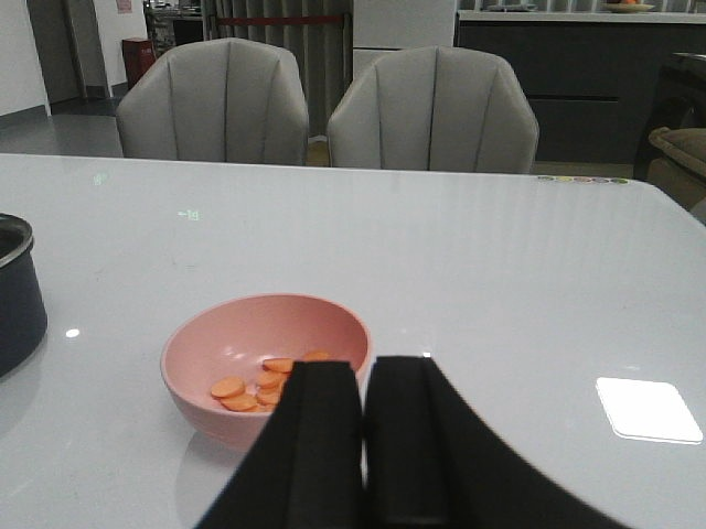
Estimate the distance between the camera and point x=460, y=158. Give it in millimetres. -> Approx. 1231 millimeters
Who is nearer to the camera, the bowl at x=209, y=414 or the ham at x=258, y=385? -> The bowl
Does point x=515, y=368 appear closer to the camera than point x=607, y=195 in this picture? -> Yes
